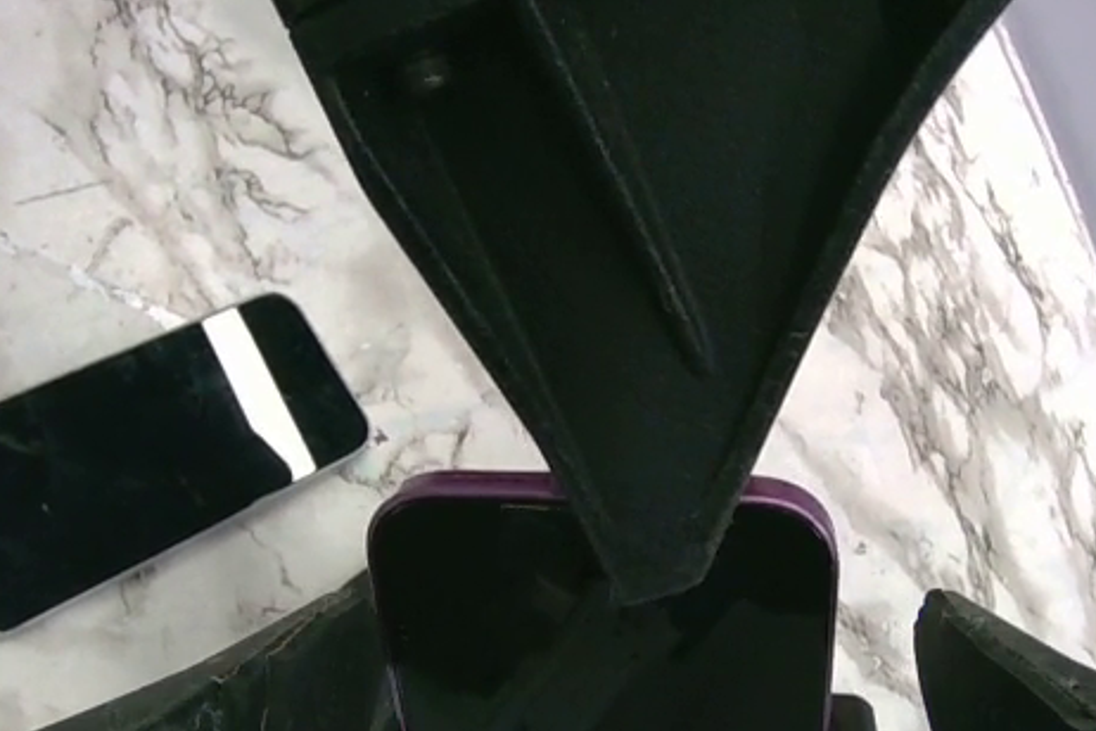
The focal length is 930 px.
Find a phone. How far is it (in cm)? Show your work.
Position in the image: (51, 490)
Endpoints: (81, 368), (170, 547)
Size in the image = sqrt((170 - 81)^2 + (547 - 368)^2) = 200 px
Physical size: about 6.9 cm
Distance from the camera = focal length * physical size / size in the image = 930 * 6.9 / 200 = 32.1 cm
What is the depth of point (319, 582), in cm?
35.0
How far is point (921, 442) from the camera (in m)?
0.515
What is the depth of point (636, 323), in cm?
11.2
